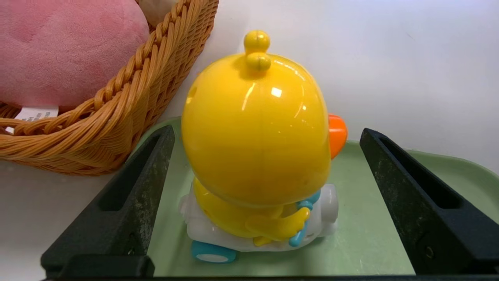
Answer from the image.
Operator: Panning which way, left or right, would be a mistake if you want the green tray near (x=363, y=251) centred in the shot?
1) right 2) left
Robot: 2)
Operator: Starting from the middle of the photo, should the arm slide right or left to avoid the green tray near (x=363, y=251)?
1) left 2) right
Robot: 1)
